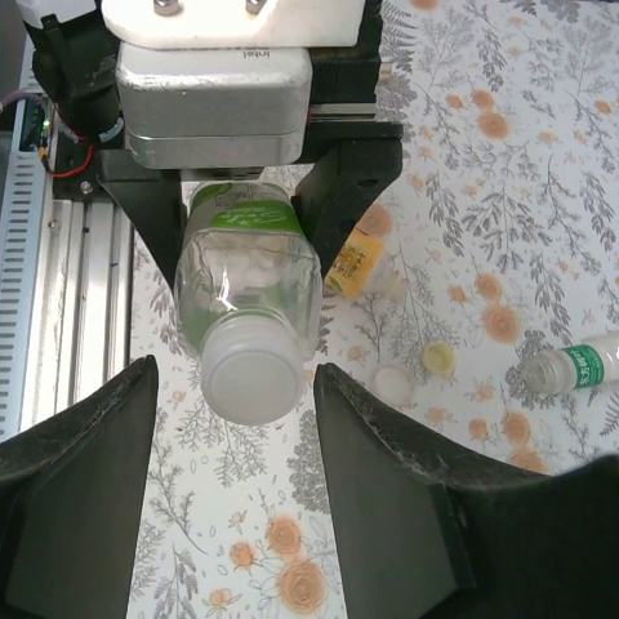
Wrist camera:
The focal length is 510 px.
Operator: Not the length, the width: how wide is the yellow cap at column 439, row 357? Give it in cm.
Robot: Around 3.3 cm, I'd say.
Operator: Who's closer to the camera, the whitish cap at column 252, row 386 or the orange bottle?
Robot: The nearer one is the whitish cap.
Operator: distance from camera to the white cap at column 391, row 379? Give it in cm.
Robot: Approximately 49.3 cm.
